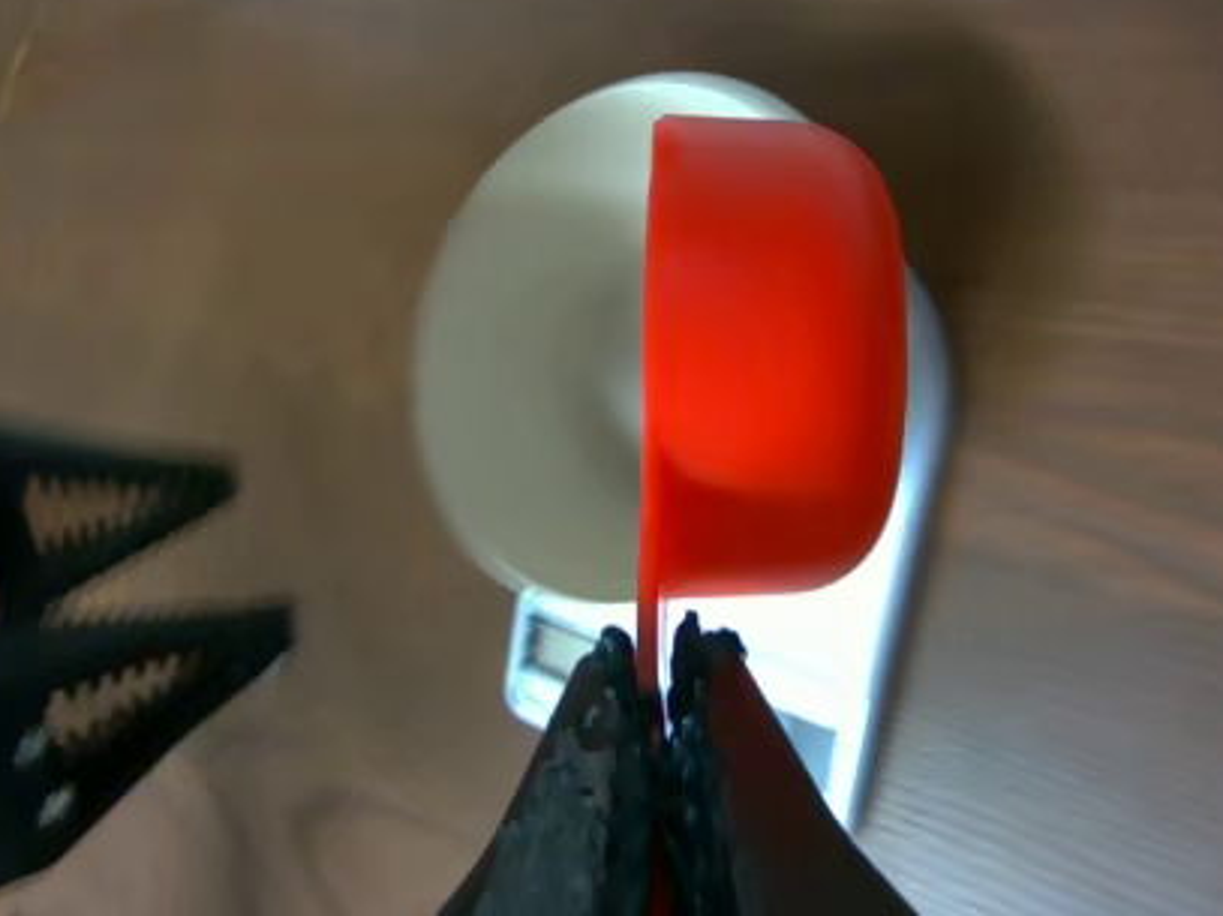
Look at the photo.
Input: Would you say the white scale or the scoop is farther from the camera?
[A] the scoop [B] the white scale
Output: B
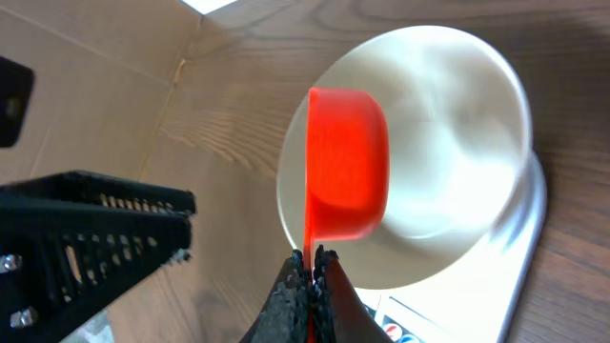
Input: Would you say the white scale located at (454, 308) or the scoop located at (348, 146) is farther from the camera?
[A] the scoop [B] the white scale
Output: B
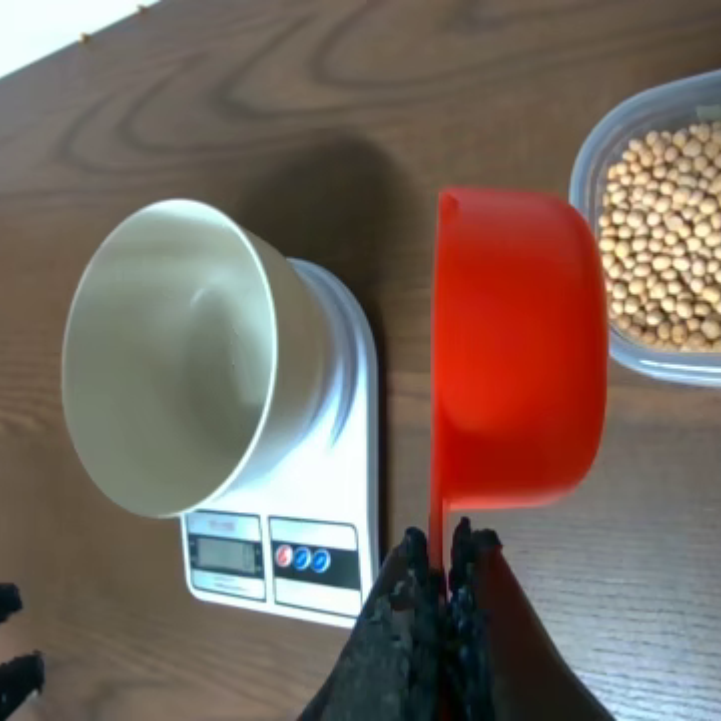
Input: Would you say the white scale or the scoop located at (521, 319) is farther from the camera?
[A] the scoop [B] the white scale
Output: B
